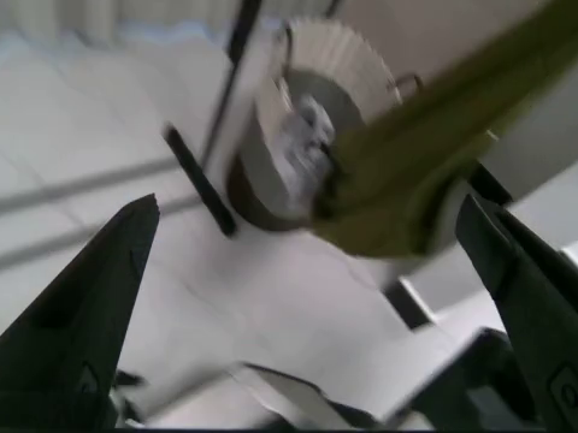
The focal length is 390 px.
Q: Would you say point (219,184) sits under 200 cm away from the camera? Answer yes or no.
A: Yes
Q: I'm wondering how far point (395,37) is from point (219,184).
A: 900 mm
